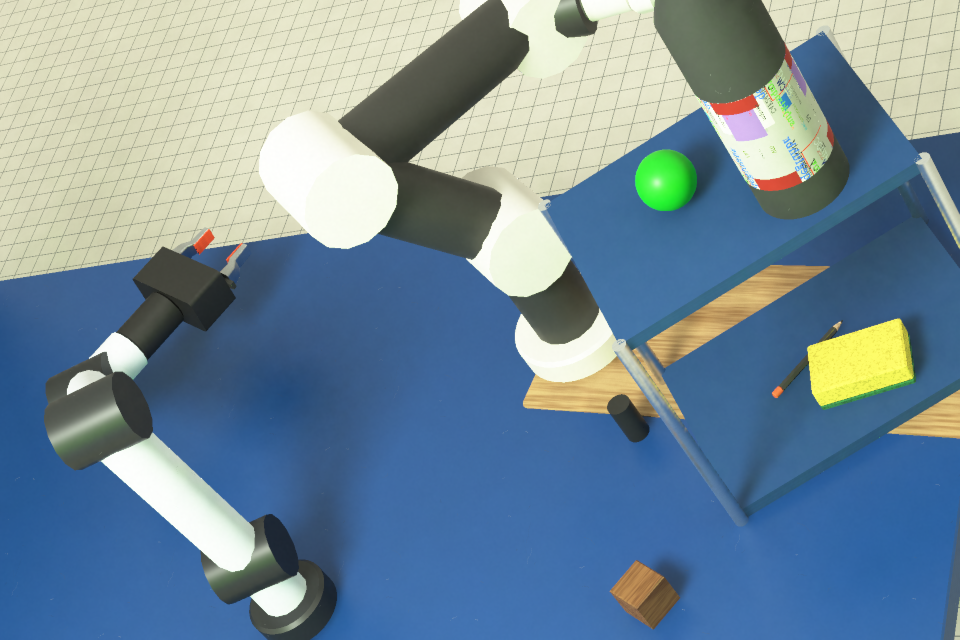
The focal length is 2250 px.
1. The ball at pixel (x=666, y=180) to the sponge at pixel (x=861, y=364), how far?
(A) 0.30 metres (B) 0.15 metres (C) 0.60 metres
(A)
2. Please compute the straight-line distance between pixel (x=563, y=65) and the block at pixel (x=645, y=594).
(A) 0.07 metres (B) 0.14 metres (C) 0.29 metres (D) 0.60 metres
(D)
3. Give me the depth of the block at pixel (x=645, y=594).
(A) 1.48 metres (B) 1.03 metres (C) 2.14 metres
(C)
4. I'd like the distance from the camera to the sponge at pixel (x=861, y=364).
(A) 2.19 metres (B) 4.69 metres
(A)
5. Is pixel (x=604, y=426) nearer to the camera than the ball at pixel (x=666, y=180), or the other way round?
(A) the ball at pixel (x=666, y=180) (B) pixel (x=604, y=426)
(A)
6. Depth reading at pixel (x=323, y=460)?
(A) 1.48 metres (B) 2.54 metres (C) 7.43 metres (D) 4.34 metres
(B)
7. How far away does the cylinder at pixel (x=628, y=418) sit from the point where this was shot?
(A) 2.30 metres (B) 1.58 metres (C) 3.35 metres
(A)
